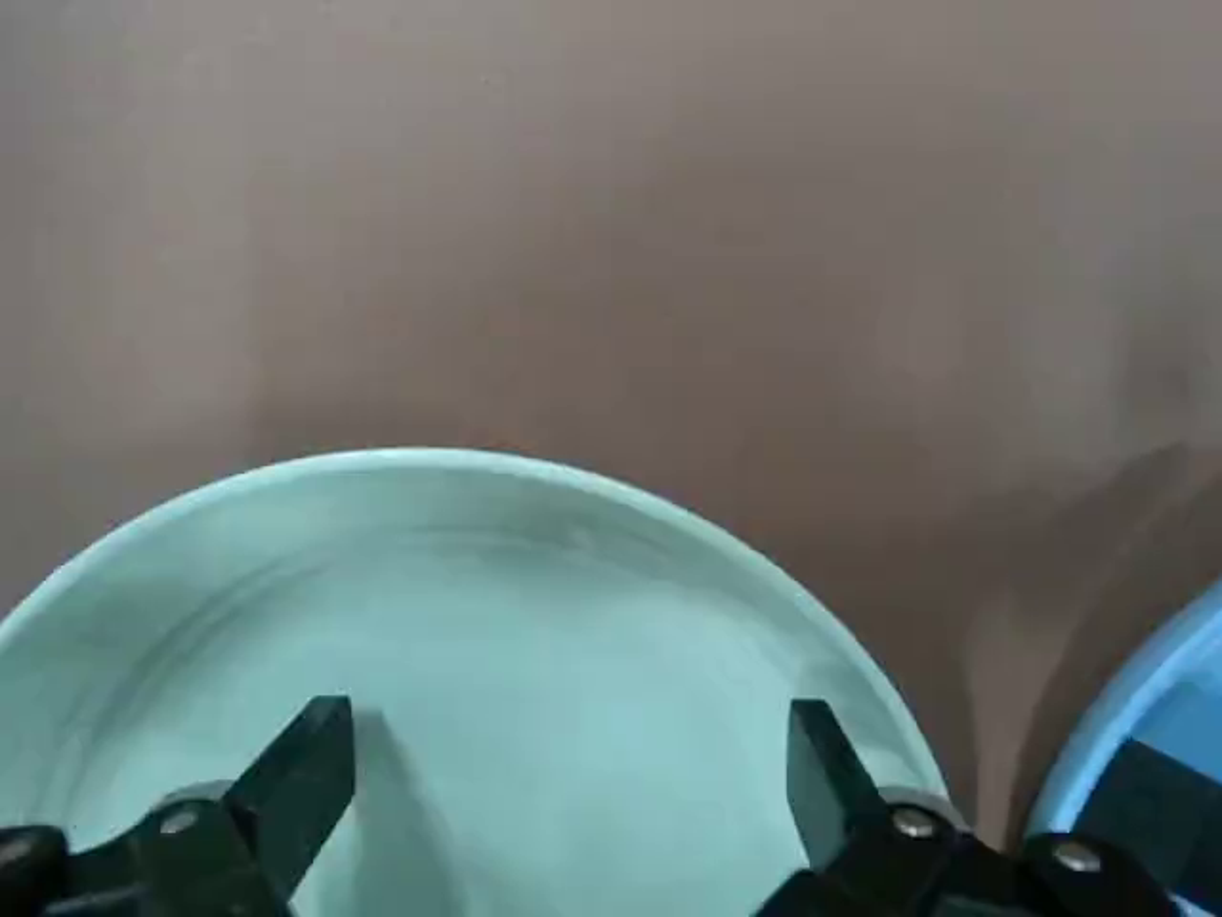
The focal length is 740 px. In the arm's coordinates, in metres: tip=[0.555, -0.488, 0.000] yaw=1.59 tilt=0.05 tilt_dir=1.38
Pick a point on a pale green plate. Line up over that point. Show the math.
Pale green plate: at (569, 663)
Spot straight below the gripper: (575, 709)
Gap right in the picture ≈ -0.001 m
Gap up in the picture ≈ 0.012 m
Picture right, in the arm's axes = (cos(yaw), sin(yaw)) = (cos(1.59), sin(1.59)) = (-0.019, 1.000)
Picture up, in the arm's axes = (-sin(yaw), cos(yaw)) = (-1.000, -0.019)
Move = gap right × picture right + gap up × picture up = -0.001 × (-0.019, 1.000) + 0.012 × (-1.000, -0.019) = (-0.012, -0.001) m
New position = tip + move = (0.555, -0.488) + (-0.012, -0.001) = (0.543, -0.489) m
Distance to move = √((-0.012)² + (-0.001)²) = 0.012 m
Lined up to begin with (within 0.02 m)? 0.012 < 0.02, so yes
